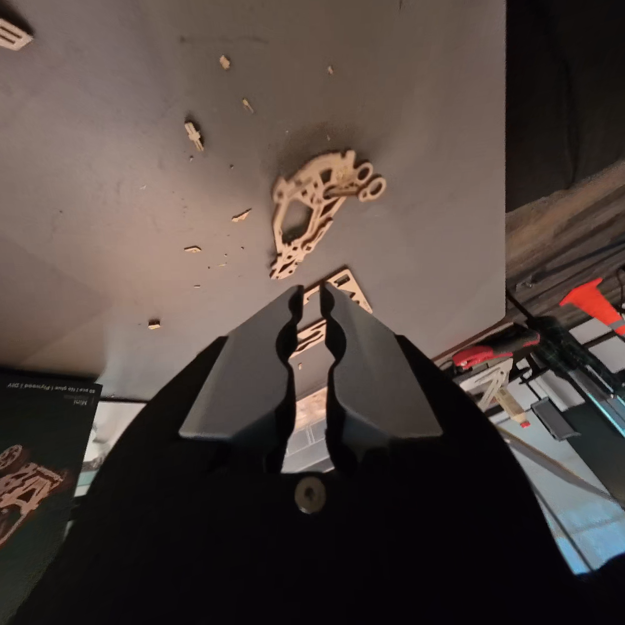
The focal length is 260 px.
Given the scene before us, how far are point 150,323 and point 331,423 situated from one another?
0.175 metres

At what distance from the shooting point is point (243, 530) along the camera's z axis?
0.045 m

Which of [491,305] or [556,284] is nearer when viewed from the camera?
[491,305]

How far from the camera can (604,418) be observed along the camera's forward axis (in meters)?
1.168

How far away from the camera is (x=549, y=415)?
7.295ft

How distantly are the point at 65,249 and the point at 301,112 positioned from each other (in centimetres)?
13.9

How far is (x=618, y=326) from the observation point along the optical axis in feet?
8.210

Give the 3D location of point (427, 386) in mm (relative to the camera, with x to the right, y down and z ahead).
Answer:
(33, 21, 75)

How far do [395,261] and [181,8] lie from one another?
20.1 cm

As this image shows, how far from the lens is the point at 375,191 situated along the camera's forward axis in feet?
0.552

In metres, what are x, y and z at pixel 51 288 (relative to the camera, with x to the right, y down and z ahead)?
(-0.151, -0.014, 0.151)

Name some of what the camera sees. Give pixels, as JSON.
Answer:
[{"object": "punched wooden sheet", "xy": [352, 287]}]

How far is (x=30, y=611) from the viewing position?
40mm

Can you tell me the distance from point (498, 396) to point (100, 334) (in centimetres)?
152.4

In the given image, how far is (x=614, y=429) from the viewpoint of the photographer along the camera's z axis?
114.4 centimetres

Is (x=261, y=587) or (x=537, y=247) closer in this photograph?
(x=261, y=587)

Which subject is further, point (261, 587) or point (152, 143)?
point (152, 143)

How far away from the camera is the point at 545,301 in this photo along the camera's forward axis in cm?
269.3
